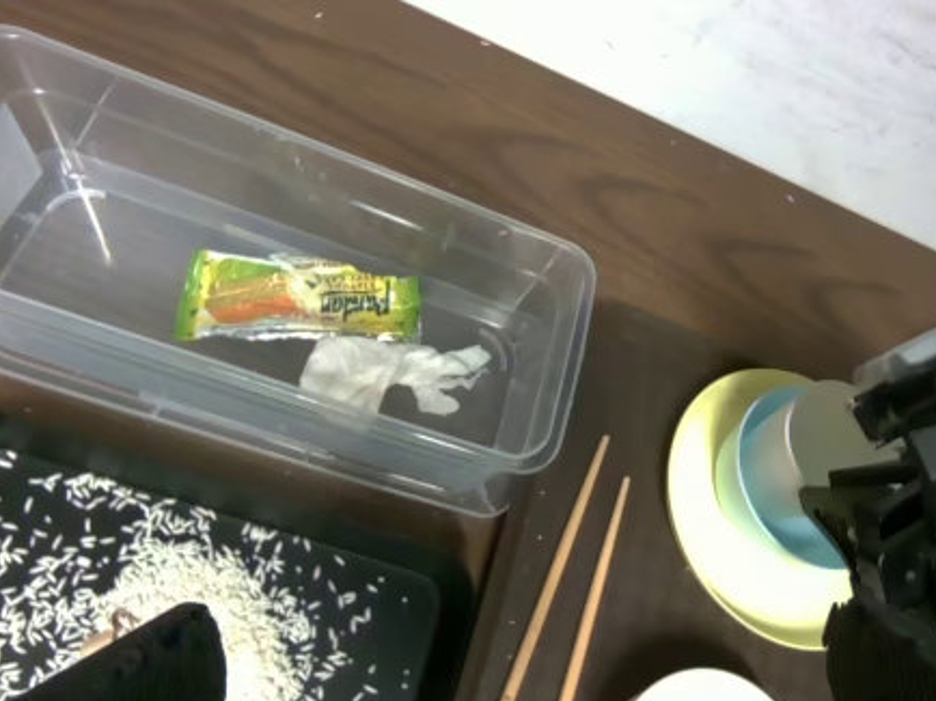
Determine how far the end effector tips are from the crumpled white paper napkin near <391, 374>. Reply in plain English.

Measured at the fingertips, my distance to the crumpled white paper napkin near <391, 374> is 12.3 in.

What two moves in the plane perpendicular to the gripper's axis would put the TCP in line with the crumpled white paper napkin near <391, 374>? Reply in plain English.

To center the crumpled white paper napkin near <391, 374> on the tool axis, the gripper moves 2.9 in to the left and 3.7 in down.

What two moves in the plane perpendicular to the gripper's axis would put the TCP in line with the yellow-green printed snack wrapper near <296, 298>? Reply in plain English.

The in-plane displacement from the gripper axis to the yellow-green printed snack wrapper near <296, 298> amounts to 5.2 in to the left and 2.4 in down.

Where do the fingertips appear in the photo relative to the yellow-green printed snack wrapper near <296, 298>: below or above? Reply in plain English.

In the photo, the fingertips are below the yellow-green printed snack wrapper near <296, 298>.

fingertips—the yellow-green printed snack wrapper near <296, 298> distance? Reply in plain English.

The yellow-green printed snack wrapper near <296, 298> is located 13.9 in from the end effector's fingertips.

